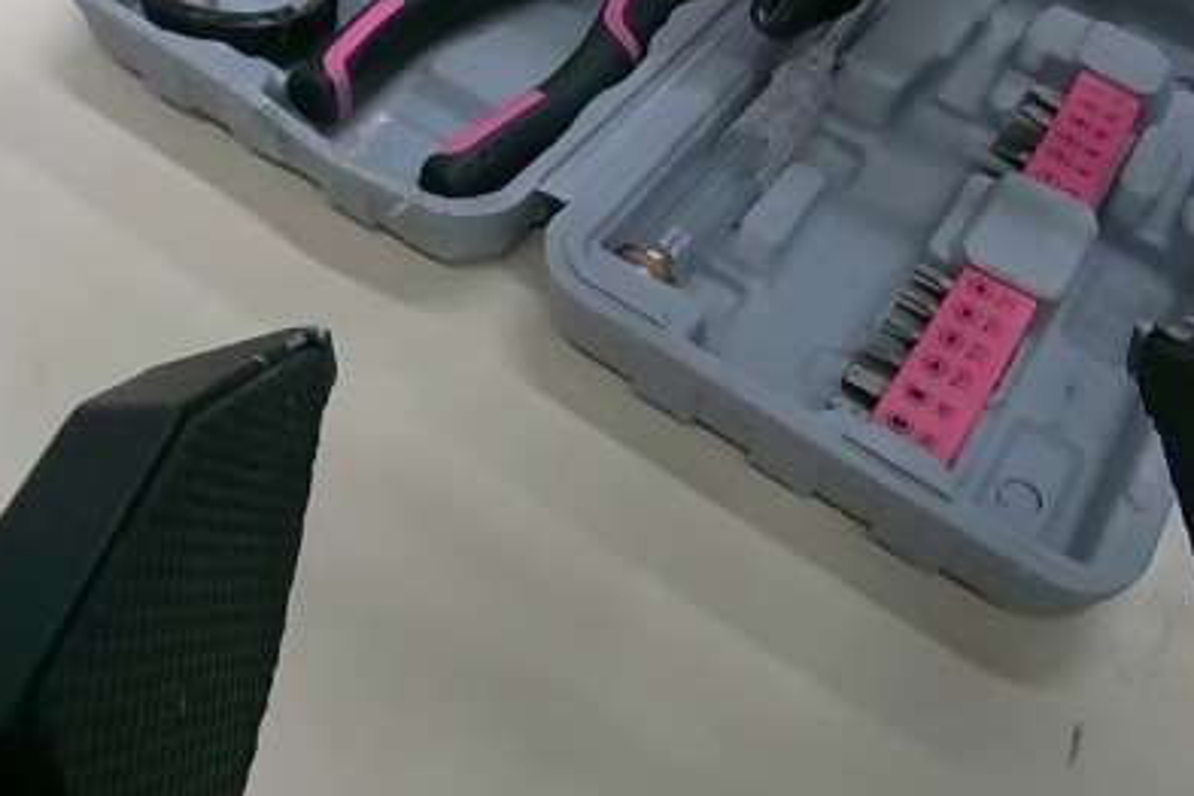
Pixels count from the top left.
the pink bit strip at (955,369) how wide
I need it in centimeters.
1.6
For this image, determine the depth of the case. I need it in centimeters.
21.5
the depth at the pink bit strip at (955,369) in centimeters?
22.1
